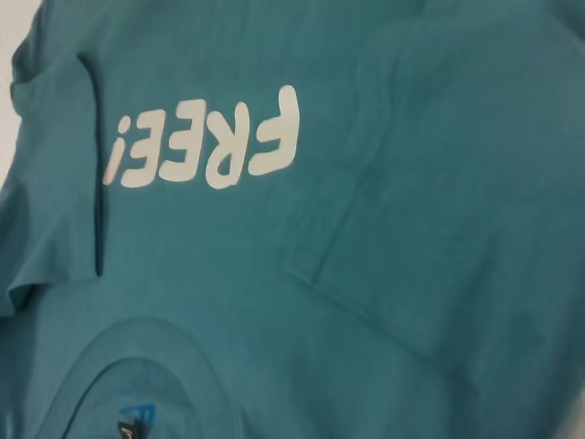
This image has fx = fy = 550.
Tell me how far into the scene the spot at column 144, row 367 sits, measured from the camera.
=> From the lens, the spot at column 144, row 367 is about 33.4 centimetres away.
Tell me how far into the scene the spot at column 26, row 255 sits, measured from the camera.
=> From the lens, the spot at column 26, row 255 is about 44.2 centimetres away.
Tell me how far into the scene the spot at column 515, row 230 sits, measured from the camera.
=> From the lens, the spot at column 515, row 230 is about 21.2 centimetres away.
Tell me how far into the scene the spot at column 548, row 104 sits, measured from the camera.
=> From the lens, the spot at column 548, row 104 is about 21.0 centimetres away.
